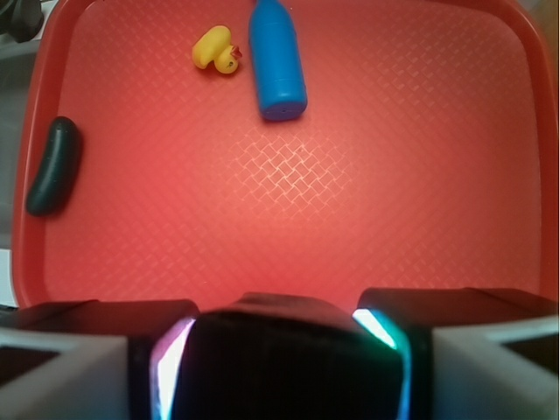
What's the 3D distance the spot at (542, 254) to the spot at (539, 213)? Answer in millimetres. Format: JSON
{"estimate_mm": 32}
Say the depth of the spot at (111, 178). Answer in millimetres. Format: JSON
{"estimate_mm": 210}
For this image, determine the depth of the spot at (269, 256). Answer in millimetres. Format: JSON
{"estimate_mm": 206}
